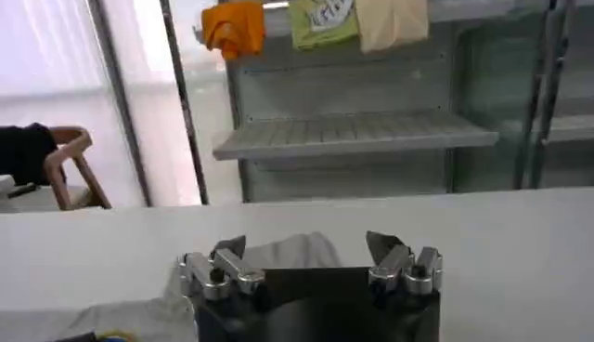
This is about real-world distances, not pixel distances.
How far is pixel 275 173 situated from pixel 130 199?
1.018 metres

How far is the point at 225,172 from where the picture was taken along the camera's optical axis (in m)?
1.391

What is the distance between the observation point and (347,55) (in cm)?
123.0

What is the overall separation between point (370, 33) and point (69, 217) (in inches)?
31.90

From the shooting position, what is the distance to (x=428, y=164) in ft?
4.341

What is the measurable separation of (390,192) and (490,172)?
446mm

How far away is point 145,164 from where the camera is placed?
1742mm

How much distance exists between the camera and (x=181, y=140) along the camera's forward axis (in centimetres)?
165.6

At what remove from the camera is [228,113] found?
54.45 inches

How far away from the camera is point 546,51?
0.748 meters

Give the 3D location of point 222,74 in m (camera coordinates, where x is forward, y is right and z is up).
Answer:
(1.332, -0.340, 0.442)

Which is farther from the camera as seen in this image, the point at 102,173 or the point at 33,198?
the point at 102,173

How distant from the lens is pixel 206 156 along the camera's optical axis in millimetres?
1217

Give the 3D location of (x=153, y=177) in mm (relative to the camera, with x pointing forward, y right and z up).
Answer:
(1765, -847, -6)

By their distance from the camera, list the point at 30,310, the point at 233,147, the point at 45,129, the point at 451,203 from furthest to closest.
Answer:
the point at 45,129, the point at 233,147, the point at 451,203, the point at 30,310

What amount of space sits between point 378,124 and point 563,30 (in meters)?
0.548

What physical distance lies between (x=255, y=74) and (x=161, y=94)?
23.98 inches

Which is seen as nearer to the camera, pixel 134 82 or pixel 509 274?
pixel 509 274

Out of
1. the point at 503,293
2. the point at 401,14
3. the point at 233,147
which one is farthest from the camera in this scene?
the point at 233,147

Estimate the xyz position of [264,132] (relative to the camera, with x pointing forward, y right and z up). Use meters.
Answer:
(1.158, -0.134, 0.167)

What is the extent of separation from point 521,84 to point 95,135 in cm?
198.4

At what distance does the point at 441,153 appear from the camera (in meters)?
1.297
